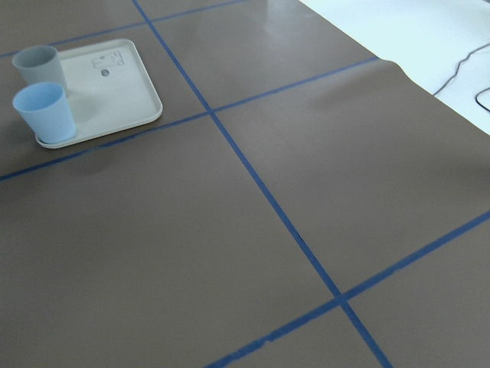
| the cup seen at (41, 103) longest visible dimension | 9.9 cm |
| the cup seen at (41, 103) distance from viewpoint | 59.3 cm |
